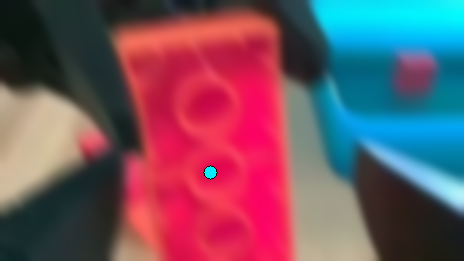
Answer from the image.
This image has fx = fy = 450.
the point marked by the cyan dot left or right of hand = left
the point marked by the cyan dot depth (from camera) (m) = 0.10
